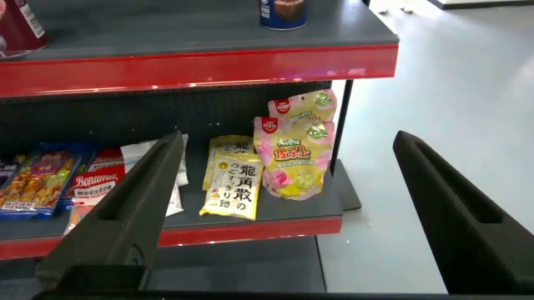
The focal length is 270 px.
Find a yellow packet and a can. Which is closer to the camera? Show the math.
Yellow packet: pixel (238, 167), depth ≈ 70.9 cm
Can: pixel (282, 12), depth ≈ 34.4 cm
Compare the depths: 34.4 < 70.9
Closer: can
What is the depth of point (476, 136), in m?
1.56
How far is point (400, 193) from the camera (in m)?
1.27
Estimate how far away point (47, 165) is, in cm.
71.9
